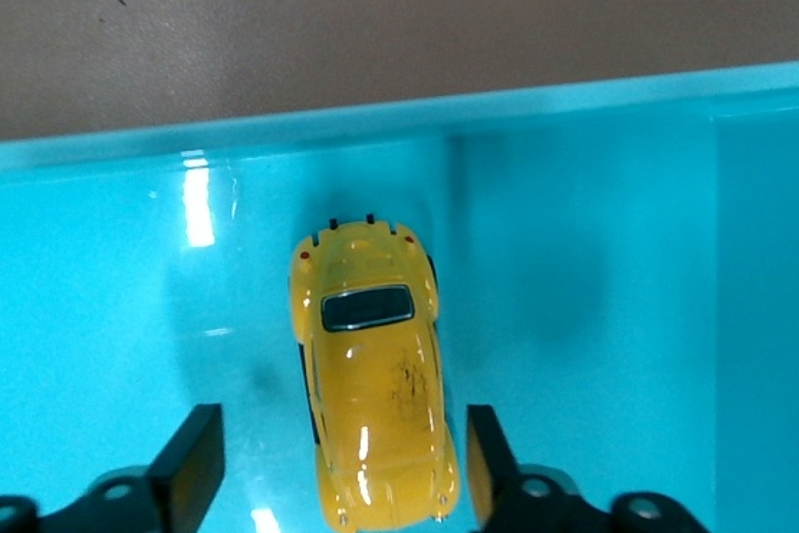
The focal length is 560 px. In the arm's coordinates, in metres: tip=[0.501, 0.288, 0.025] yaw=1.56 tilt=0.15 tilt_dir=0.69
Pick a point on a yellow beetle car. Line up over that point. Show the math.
Yellow beetle car: at (372, 379)
Going straight down, the gripper lands at: (344, 426)
Offset right in the picture: about 0.007 m
Offset up in the picture: about 0.023 m
Picture right, in the arm's axes = (cos(yaw), sin(yaw)) = (cos(1.56), sin(1.56)) = (0.011, 1.000)
Picture up, in the arm's axes = (-sin(yaw), cos(yaw)) = (-1.000, 0.011)
Move = offset right * picture right + offset up * picture up = 0.007 * (0.011, 1.000) + 0.023 * (-1.000, 0.011) = (-0.023, 0.007) m
New position = tip + move = (0.501, 0.288) + (-0.023, 0.007) = (0.478, 0.295) m
Length of the move = sqrt((-0.023)^2 + 0.007^2) = 0.024 m
Lined up already (within 0.02 m)? 0.024 >= 0.02, so no
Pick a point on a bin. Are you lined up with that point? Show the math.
Bin: at (89, 338)
Going straight down, the gripper lands at: (344, 426)
Offset right in the picture: about -0.080 m
Offset up in the picture: about 0.022 m
Picture right, in the arm's axes = (cos(yaw), sin(yaw)) = (cos(1.56), sin(1.56)) = (0.011, 1.000)
Picture up, in the arm's axes = (-sin(yaw), cos(yaw)) = (-1.000, 0.011)
Move = offset right * picture right + offset up * picture up = -0.080 * (0.011, 1.000) + 0.022 * (-1.000, 0.011) = (-0.023, -0.080) m
New position = tip + move = (0.501, 0.288) + (-0.023, -0.080) = (0.478, 0.208) m
Length of the move = sqrt((-0.023)^2 + (-0.080)^2) = 0.083 m
Lined up (within 0.02 m)? 0.083 >= 0.02, so no
